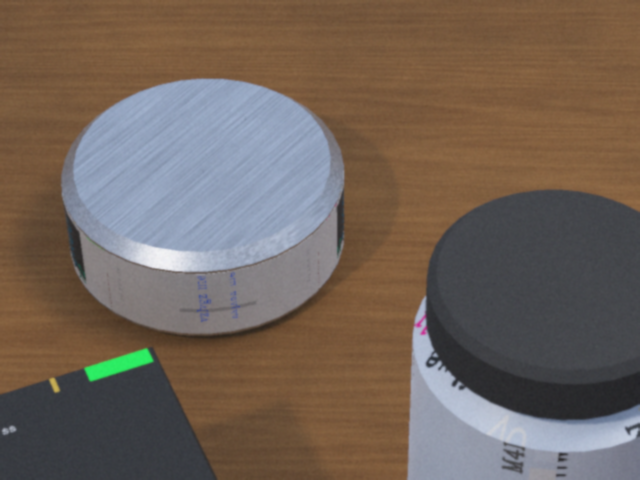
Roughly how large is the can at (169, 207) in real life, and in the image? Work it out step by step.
Actual size ≈ 8.3 cm
Opposite edges: (64, 207), (343, 207)
Apparent size = 343 − 64 = 279 px
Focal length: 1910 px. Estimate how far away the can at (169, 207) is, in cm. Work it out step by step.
Depth = focal length × actual size ÷ apparent size = 1910 × 8.3 ÷ 279 = 56.8 cm
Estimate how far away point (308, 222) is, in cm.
55.4
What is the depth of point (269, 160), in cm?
57.1
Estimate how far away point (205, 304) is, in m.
0.553
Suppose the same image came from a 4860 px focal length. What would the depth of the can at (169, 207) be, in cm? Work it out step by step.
Depth = focal length × actual size ÷ apparent size = 4860 × 8.3 ÷ 279 = 144.6 cm
